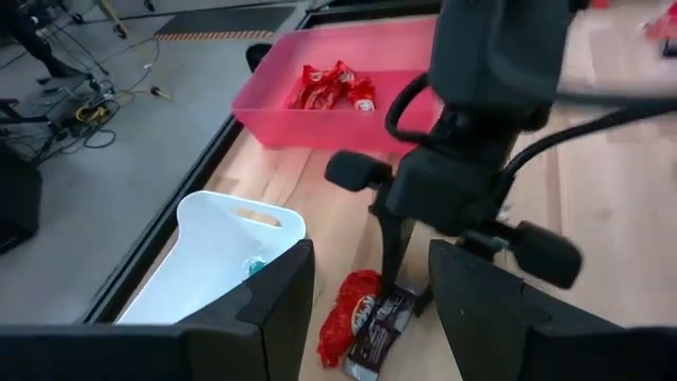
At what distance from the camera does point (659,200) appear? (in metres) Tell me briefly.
It's about 0.292 m away.
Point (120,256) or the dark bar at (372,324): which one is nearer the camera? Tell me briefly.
The dark bar at (372,324), by the look of it.
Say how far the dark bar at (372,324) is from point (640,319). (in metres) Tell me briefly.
Approximately 0.191 m.
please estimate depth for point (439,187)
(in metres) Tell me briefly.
I'd say 0.181 m.
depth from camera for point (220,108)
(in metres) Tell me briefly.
Close to 2.192 m.
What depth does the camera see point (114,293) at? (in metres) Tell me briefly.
It's roughly 0.347 m from the lens.
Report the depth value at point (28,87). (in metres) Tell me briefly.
Estimated at 2.935 m.
